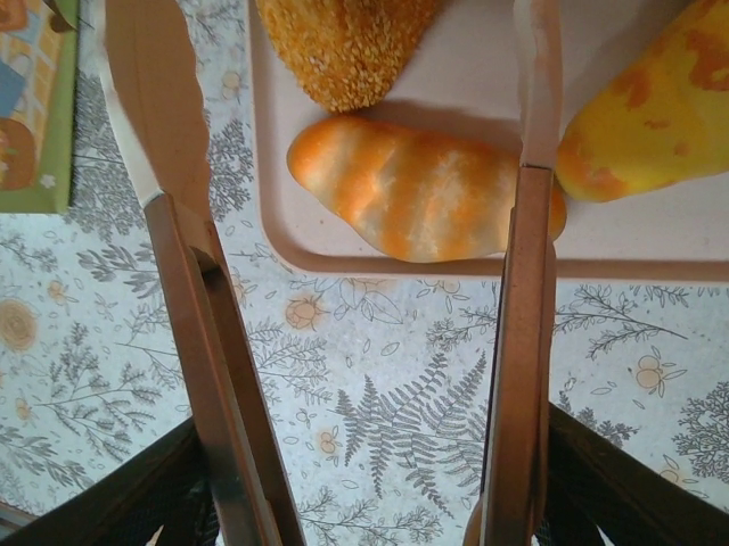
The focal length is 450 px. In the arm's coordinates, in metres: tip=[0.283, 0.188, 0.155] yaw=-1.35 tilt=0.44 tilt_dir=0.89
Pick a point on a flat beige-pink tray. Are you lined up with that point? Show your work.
Flat beige-pink tray: pixel (467, 68)
Going straight down, the gripper lands at: (450, 303)
Offset right in the picture ≈ 0.008 m
Offset up in the picture ≈ 0.114 m
Picture right, in the arm's axes = (cos(yaw), sin(yaw)) = (cos(-1.35), sin(-1.35)) = (0.219, -0.976)
Picture up, in the arm's axes = (-sin(yaw), cos(yaw)) = (0.976, 0.219)
Move = offset right × picture right + offset up × picture up = 0.008 × (0.219, -0.976) + 0.114 × (0.976, 0.219) = (0.113, 0.017) m
Goal = tip + move = (0.283, 0.188) + (0.113, 0.017) = (0.396, 0.205) m
Length of the move = √(0.113² + 0.017²) = 0.114 m
Lined up (within 0.02 m)? 0.114 ≥ 0.02, so no
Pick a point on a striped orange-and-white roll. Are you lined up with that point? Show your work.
Striped orange-and-white roll: pixel (416, 189)
Going straight down, the gripper lands at: (450, 303)
Offset right in the picture ≈ -0.010 m
Offset up in the picture ≈ 0.057 m
Picture right, in the arm's axes = (cos(yaw), sin(yaw)) = (cos(-1.35), sin(-1.35)) = (0.219, -0.976)
Picture up, in the arm's axes = (-sin(yaw), cos(yaw)) = (0.976, 0.219)
Move = offset right × picture right + offset up × picture up = -0.010 × (0.219, -0.976) + 0.057 × (0.976, 0.219) = (0.053, 0.022) m
Goal = tip + move = (0.283, 0.188) + (0.053, 0.022) = (0.336, 0.210) m
Length of the move = √(0.053² + 0.022²) = 0.057 m
Lined up (within 0.02 m)? 0.057 ≥ 0.02, so no
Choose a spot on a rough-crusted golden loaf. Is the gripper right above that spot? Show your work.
Rough-crusted golden loaf: pixel (342, 46)
Going straight down, the gripper lands at: (450, 303)
Offset right in the picture ≈ -0.041 m
Offset up in the picture ≈ 0.118 m
Picture right, in the arm's axes = (cos(yaw), sin(yaw)) = (cos(-1.35), sin(-1.35)) = (0.219, -0.976)
Picture up, in the arm's axes = (-sin(yaw), cos(yaw)) = (0.976, 0.219)
Move = offset right × picture right + offset up × picture up = -0.041 × (0.219, -0.976) + 0.118 × (0.976, 0.219) = (0.106, 0.066) m
Goal = tip + move = (0.283, 0.188) + (0.106, 0.066) = (0.389, 0.254) m
Length of the move = √(0.106² + 0.066²) = 0.125 m
Lined up (within 0.02 m)? 0.125 ≥ 0.02, so no
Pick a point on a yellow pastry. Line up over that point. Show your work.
Yellow pastry: pixel (661, 114)
Going straight down, the gripper lands at: (450, 303)
Offset right in the picture ≈ 0.082 m
Offset up in the picture ≈ 0.081 m
Picture right, in the arm's axes = (cos(yaw), sin(yaw)) = (cos(-1.35), sin(-1.35)) = (0.219, -0.976)
Picture up, in the arm's axes = (-sin(yaw), cos(yaw)) = (0.976, 0.219)
Move = offset right × picture right + offset up × picture up = 0.082 × (0.219, -0.976) + 0.081 × (0.976, 0.219) = (0.097, -0.062) m
Goal = tip + move = (0.283, 0.188) + (0.097, -0.062) = (0.380, 0.126) m
Length of the move = √(0.097² + (-0.062)²) = 0.115 m
Lined up before moving (within 0.02 m)? 0.115 ≥ 0.02, so no
